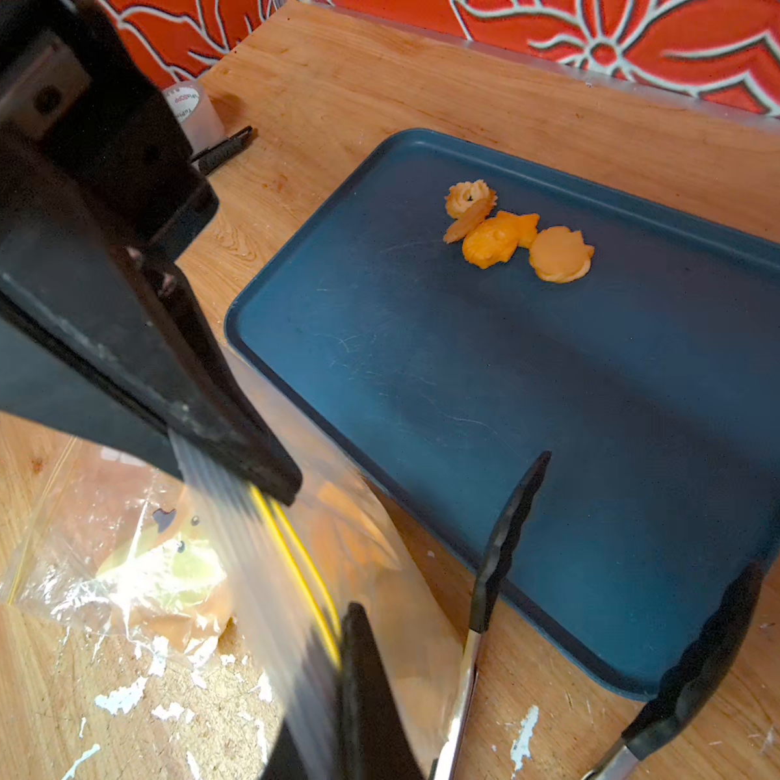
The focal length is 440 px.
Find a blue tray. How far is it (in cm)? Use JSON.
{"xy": [608, 418], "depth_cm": 27.0}
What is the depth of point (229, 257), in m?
0.441
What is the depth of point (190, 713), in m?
0.270
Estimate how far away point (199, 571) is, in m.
0.309
